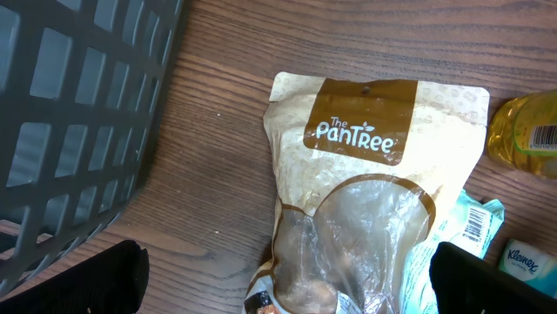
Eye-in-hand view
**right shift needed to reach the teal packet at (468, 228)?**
Yes.

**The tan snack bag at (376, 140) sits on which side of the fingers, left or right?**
Right.

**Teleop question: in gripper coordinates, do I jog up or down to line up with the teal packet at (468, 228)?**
Down.

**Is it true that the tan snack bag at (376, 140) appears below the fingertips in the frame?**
No.

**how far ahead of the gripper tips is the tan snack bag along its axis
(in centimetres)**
11.0 cm.

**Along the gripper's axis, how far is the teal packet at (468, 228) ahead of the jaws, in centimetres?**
10.0 cm.

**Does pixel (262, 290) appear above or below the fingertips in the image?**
Below.

